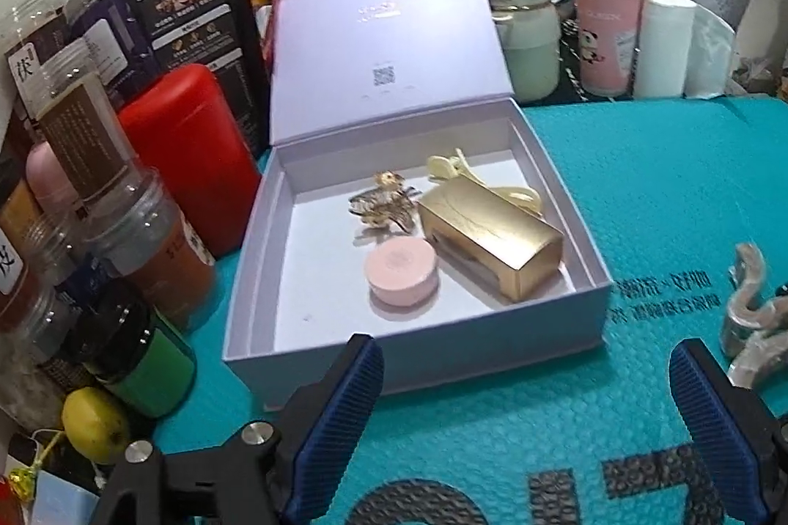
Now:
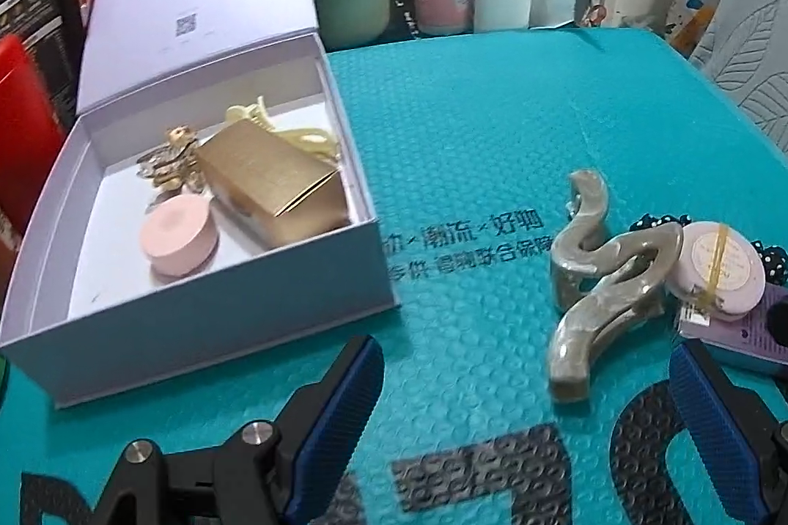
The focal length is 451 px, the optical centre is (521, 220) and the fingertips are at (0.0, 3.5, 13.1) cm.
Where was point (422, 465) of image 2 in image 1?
[624, 464]
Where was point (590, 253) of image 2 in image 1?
[754, 312]
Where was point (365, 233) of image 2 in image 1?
[600, 293]
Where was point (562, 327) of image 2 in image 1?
[734, 367]
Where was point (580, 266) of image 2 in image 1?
[748, 323]
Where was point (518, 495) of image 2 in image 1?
[691, 487]
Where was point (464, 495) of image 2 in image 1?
[653, 486]
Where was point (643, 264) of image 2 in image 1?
out of view
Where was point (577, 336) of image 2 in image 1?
[745, 374]
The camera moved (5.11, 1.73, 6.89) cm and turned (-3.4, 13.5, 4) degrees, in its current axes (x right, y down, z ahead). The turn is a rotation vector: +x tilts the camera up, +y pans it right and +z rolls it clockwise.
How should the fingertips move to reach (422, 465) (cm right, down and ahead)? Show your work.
Match in image 1: (624, 464)
Lens distortion: too large to triangulate
Estimated depth ≈ 15.8 cm
Right of the camera ≈ -4.0 cm
Down from the camera ≈ 9.8 cm
From the fingertips = (right, down, depth) − fingertips = (-4.0, 9.8, 15.8) − (0.0, 3.5, 13.1) = (-4.0, 6.3, 2.7) cm
Is that point where the fingertips would close? no
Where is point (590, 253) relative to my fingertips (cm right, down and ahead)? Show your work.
Match in image 1: (754, 312)
Lens distortion: too large to triangulate
Estimated depth ≈ 19.8 cm
Right of the camera = (x − centre x) × depth / focal length = (590 − 521) × 19.8 / 451 = 3.0 cm
Down from the camera = (y − centre y) × depth / focal length = (253 − 220) × 19.8 / 451 = 1.4 cm
From the fingertips = (right, down, depth) − fingertips = (3.0, 1.4, 19.8) − (0.0, 3.5, 13.1) = (3.0, -2.1, 6.7) cm
Is that point where the fingertips would close? no
